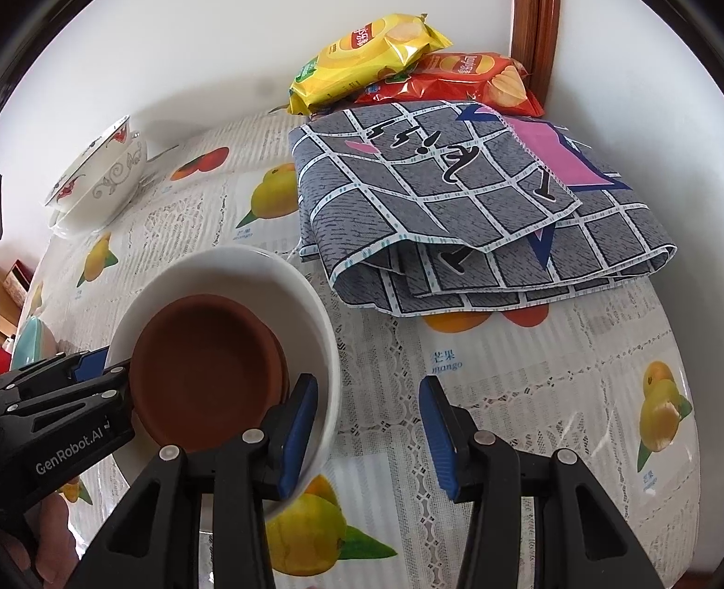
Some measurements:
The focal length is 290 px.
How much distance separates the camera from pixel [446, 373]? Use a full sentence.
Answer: The z-distance from the camera to pixel [446, 373] is 0.141 m.
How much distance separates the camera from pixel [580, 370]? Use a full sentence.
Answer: The z-distance from the camera to pixel [580, 370] is 0.128 m.
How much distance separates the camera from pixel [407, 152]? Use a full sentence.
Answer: The z-distance from the camera to pixel [407, 152] is 0.183 m.
